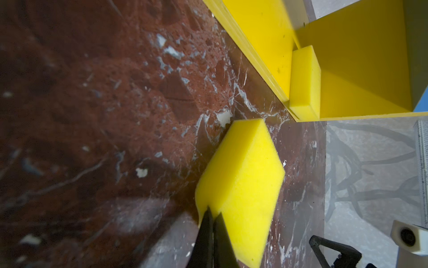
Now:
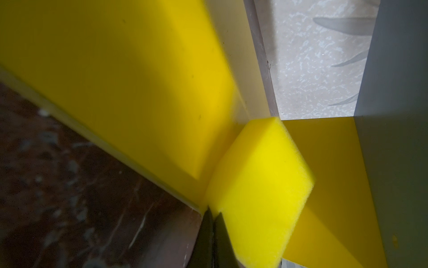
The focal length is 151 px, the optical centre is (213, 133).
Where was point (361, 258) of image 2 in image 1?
[389, 96]
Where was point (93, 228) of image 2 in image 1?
[233, 70]
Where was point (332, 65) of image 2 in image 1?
out of view
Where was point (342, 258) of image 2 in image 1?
[373, 102]
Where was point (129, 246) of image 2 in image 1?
[244, 84]
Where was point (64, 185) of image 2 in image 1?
[223, 48]
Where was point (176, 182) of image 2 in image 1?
[258, 52]
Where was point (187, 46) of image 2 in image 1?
out of view
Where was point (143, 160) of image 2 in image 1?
[246, 35]
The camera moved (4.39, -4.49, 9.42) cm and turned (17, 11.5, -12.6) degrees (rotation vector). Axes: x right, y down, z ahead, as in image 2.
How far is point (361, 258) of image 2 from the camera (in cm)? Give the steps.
Match in image 1: (389, 96)
Lens distortion: small, but non-square pixels can throw off triangulation
Estimated depth ≈ 14.5 cm
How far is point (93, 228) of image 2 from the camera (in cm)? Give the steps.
Match in image 1: (233, 70)
Lens distortion: small, but non-square pixels can throw off triangulation
Estimated depth ≈ 6.0 cm
